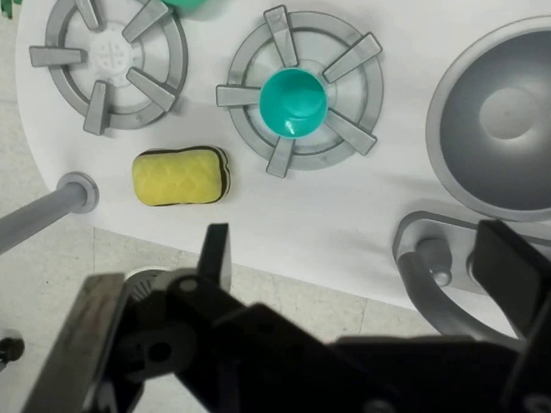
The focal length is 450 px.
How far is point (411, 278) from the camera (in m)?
0.339
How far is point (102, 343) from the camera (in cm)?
9.4
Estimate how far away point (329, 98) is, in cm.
40.9
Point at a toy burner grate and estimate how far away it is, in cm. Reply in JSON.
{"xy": [353, 57], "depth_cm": 38.7}
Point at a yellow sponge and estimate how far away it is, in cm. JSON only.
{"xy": [177, 176], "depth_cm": 43.0}
